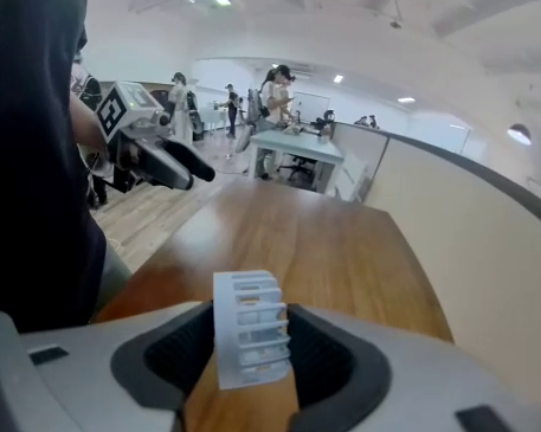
Does the gap between the lens and the spot at (384, 296) exceed 0.1m? Return a boolean.

true

Who's closer to the camera, the spot at (192, 246) or the spot at (361, 63)? Reply in plain English.

Of the two, the spot at (192, 246) and the spot at (361, 63), the one nearest the camera is the spot at (192, 246).

Tell me the distance from the viewpoint to the spot at (98, 214). Use m. Reply in plain English.

The distance from the camera to the spot at (98, 214) is 1.29m.

How far apart are the spot at (142, 225) and the spot at (361, 63) in real space, point to point, in m? Reply in plain English.

The spot at (142, 225) and the spot at (361, 63) are 4.59m apart.

Relative to the camera, is the spot at (173, 221) nearer than the spot at (182, 256)? Return a boolean.

false

Tell me the distance from the viewpoint to the spot at (142, 225). Use m. Reply in plain English.

The spot at (142, 225) appears at a camera distance of 1.35m.

